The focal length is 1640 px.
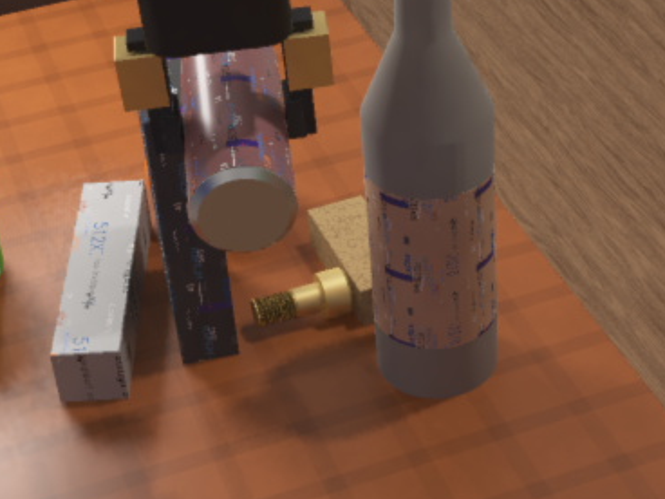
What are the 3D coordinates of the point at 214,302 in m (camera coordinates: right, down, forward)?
(-0.073, 0.033, 1.021)

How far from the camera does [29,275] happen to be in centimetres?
113.2

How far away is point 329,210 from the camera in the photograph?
3.665ft

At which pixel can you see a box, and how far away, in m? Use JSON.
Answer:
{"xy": [102, 293], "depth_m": 1.046}

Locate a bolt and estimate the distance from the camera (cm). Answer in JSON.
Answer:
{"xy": [306, 301], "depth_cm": 105.4}

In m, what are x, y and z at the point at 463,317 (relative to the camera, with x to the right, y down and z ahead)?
(0.078, 0.040, 0.969)

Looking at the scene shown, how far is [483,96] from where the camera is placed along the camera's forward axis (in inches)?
35.64

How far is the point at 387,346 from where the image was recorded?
998mm

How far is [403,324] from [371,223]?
0.067 metres

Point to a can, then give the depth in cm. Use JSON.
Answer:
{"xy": [237, 150], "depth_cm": 78.8}

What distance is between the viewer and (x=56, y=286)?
3.675ft

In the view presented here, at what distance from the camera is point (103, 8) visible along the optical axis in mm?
1433

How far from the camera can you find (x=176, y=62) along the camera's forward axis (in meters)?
0.986

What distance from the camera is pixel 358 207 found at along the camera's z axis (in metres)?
1.118
